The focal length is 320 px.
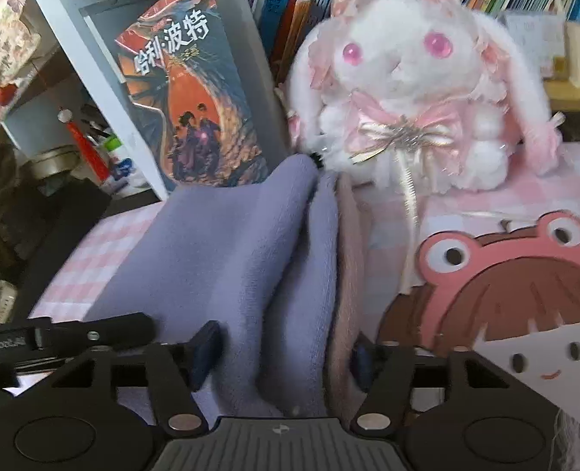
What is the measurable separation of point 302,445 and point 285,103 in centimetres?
28.1

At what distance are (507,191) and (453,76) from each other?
0.100 m

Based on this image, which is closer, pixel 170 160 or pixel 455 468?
pixel 455 468

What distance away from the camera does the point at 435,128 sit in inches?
7.80

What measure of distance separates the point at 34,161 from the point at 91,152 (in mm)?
173

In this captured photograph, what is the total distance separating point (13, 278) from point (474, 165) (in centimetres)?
60.1

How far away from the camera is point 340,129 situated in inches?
9.70

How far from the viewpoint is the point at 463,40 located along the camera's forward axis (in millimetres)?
155

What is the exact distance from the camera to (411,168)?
0.221 metres

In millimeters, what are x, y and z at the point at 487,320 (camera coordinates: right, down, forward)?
(109, 45, 148)

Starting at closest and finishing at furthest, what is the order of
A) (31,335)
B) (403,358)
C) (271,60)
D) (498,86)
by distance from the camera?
(403,358)
(31,335)
(498,86)
(271,60)

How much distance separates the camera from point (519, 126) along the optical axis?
178mm

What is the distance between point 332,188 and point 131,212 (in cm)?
36.1

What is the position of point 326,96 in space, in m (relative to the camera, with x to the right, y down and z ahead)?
(0.030, -0.111, 0.239)

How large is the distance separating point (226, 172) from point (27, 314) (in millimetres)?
374

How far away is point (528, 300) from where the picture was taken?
14.4 centimetres

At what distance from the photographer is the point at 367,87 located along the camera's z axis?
20.7 cm

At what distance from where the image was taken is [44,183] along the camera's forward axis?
1.600 ft

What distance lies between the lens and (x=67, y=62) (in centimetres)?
47.0

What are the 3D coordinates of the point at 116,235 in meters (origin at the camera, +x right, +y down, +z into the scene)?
(-0.246, -0.002, 0.407)

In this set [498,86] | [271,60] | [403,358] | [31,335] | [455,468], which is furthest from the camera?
[271,60]

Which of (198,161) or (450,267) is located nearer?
(450,267)

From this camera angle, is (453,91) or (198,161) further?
(198,161)
